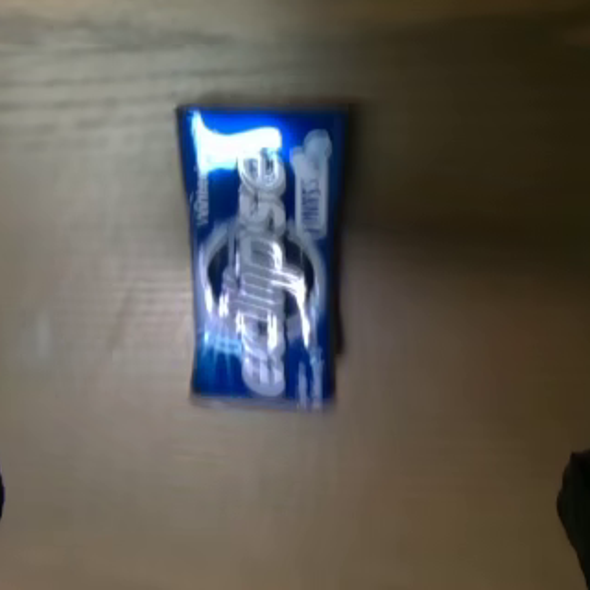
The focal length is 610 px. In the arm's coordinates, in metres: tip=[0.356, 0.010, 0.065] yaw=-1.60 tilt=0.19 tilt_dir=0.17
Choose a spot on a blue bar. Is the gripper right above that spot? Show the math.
Blue bar: pixel (262, 259)
Going straight down, the gripper lands at: (299, 318)
Gap right in the picture: about -0.009 m
Gap up in the picture: about 0.015 m
Picture right, in the arm's axes = (cos(yaw), sin(yaw)) = (cos(-1.60), sin(-1.60)) = (-0.029, -1.000)
Picture up, in the arm's axes = (-sin(yaw), cos(yaw)) = (1.000, -0.029)
Move = gap right * picture right + gap up * picture up = -0.009 * (-0.029, -1.000) + 0.015 * (1.000, -0.029) = (0.015, 0.009) m
Target = tip + move = (0.356, 0.010) + (0.015, 0.009) = (0.371, 0.019) m
Length of the move = sqrt(0.015^2 + 0.009^2) = 0.017 m
Lined up (within 0.02 m)? 0.017 < 0.02, so yes
